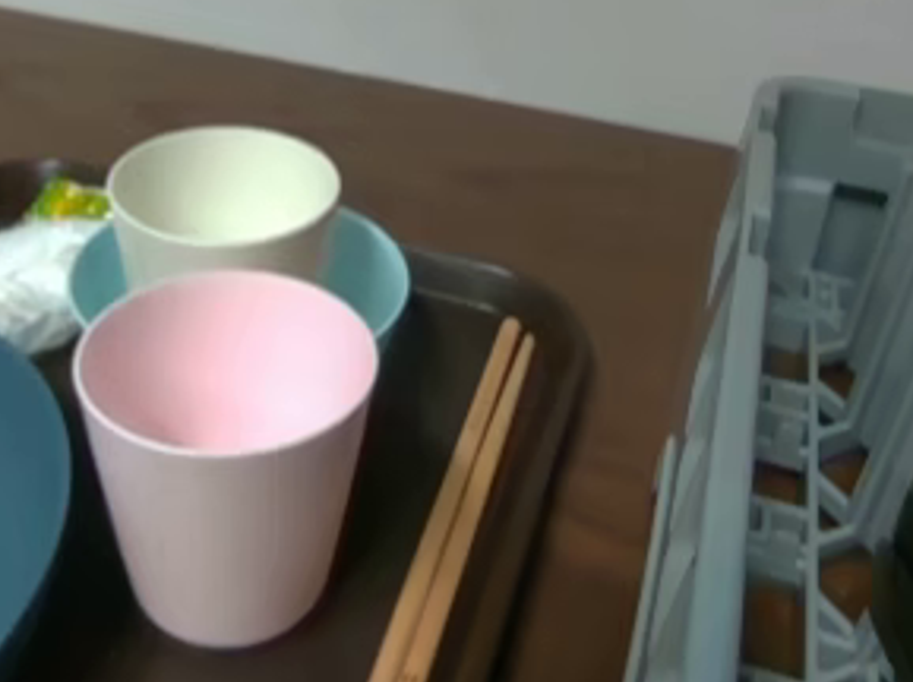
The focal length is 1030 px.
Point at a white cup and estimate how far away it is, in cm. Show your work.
Pixel: (222, 194)
Edge pixels: (113, 211), (337, 199)
Span in pixels = sqrt((337 - 113)**2 + (211 - 199)**2) = 224 px
Real span ~ 7.1 cm
Distance from the camera = focal length * real span / span in pixels = 1030 * 7.1 / 224 = 32.6 cm
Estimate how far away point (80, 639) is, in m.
0.282
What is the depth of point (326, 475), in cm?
24.8
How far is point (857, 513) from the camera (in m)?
0.320
